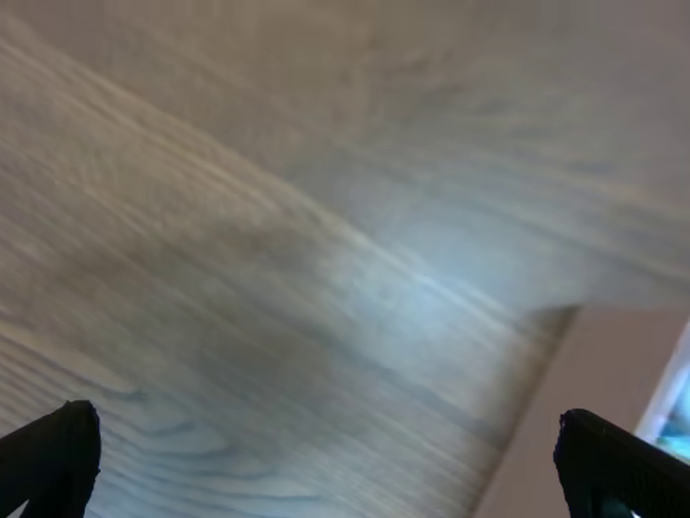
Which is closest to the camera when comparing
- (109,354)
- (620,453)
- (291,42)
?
(620,453)

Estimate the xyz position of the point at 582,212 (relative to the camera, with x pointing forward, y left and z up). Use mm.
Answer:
(322, -162, 32)

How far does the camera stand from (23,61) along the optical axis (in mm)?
306

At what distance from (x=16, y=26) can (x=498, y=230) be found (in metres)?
0.353

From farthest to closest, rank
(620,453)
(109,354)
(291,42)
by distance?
(291,42), (109,354), (620,453)

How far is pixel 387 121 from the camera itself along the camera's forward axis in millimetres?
318

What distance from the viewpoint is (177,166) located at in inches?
12.07

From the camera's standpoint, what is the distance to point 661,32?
0.338m

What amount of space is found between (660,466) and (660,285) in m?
0.303

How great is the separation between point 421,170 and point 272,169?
0.100 meters

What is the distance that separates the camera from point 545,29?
33.2 centimetres

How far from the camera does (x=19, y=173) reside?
0.982 feet

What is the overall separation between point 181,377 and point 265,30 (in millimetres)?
239

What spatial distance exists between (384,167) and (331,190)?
3.9 cm

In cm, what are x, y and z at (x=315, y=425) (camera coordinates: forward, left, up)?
(29.9, 1.9, -10.7)

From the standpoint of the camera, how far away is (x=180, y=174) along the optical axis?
0.306 meters

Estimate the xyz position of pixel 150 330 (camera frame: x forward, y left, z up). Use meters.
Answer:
(0.297, 0.126, -0.046)

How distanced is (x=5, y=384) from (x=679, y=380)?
37.6cm

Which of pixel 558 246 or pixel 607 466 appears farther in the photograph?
pixel 558 246

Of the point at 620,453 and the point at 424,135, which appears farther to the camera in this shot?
the point at 424,135

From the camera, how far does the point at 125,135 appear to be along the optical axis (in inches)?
12.04

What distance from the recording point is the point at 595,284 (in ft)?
1.045
